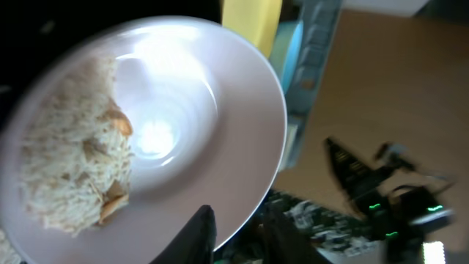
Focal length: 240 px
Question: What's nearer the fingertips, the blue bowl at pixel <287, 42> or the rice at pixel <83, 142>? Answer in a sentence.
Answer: Out of the blue bowl and the rice at pixel <83, 142>, the TCP is closer to the rice.

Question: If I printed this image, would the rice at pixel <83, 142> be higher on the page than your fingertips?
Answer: Yes.

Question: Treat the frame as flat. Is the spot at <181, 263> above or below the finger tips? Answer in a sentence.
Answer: In the frame, the spot at <181, 263> is below the finger tips.

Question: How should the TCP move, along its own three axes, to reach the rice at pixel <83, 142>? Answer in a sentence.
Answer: Using the gripper's own axes, the move from the fingertips to the rice at pixel <83, 142> is 6.1 cm to the left, 2.6 cm up and 1.4 cm forward.

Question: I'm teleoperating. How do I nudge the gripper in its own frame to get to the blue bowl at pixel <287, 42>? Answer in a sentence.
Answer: Using the gripper's own axes, the move from the fingertips to the blue bowl at pixel <287, 42> is 7.1 cm to the right, 3.9 cm up and 28.1 cm forward.

